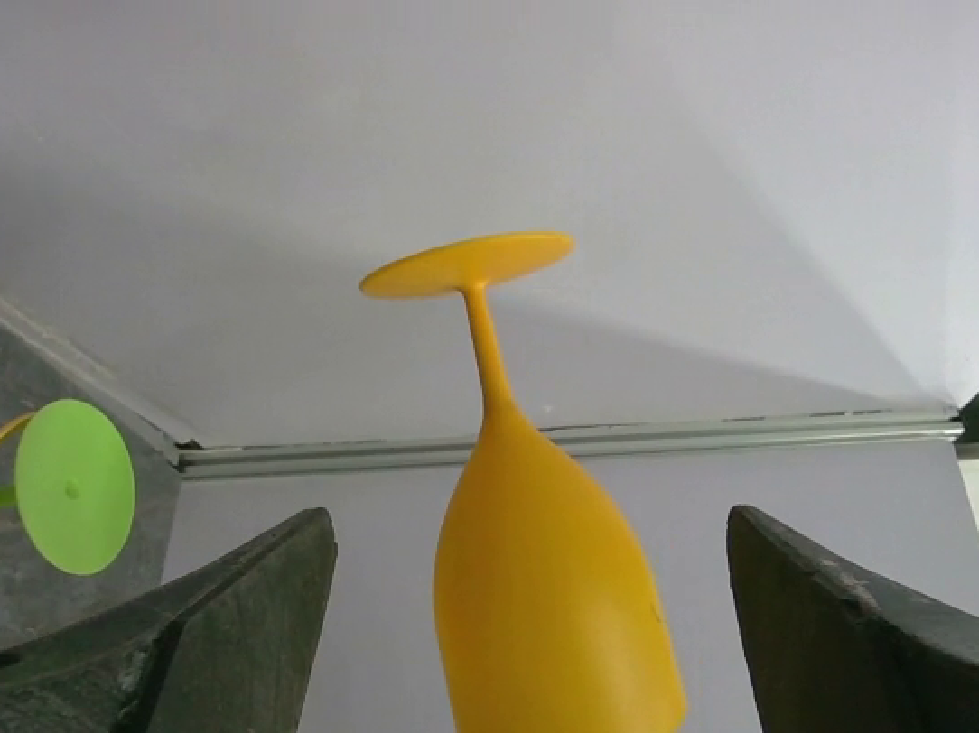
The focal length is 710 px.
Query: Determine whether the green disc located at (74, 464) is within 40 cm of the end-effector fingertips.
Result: Yes
